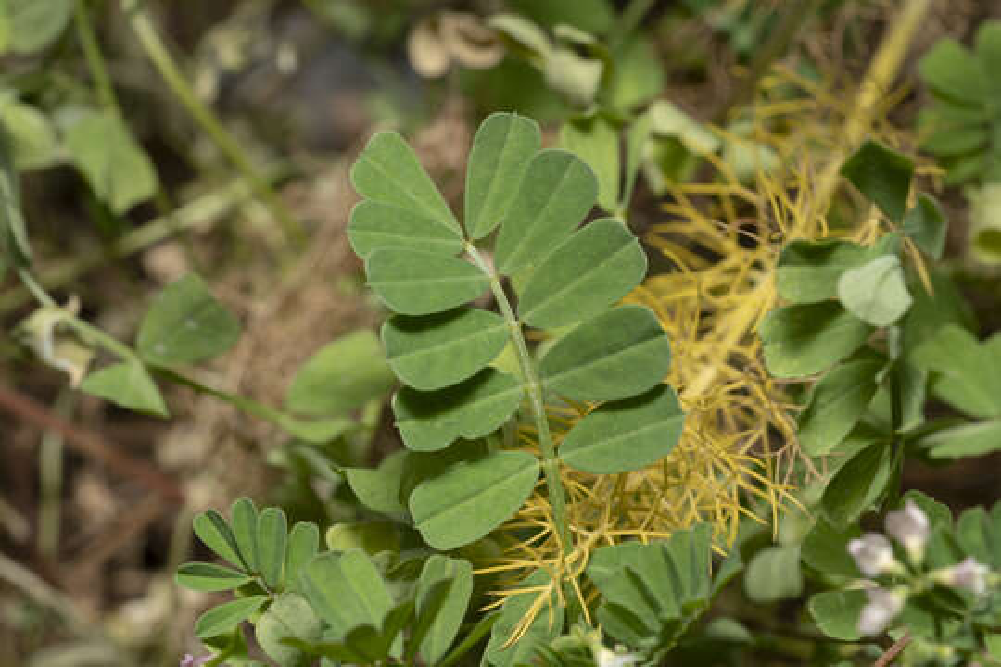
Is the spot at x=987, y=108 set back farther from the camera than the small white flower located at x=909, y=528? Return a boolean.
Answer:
true
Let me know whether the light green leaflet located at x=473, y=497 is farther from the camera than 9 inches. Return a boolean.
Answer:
false
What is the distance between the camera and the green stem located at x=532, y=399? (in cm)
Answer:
10.7 centimeters
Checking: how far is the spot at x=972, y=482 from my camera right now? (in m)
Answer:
0.158 meters
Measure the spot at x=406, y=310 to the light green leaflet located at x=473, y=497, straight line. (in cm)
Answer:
1.5 centimeters
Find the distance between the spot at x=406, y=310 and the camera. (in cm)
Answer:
10.3 centimeters
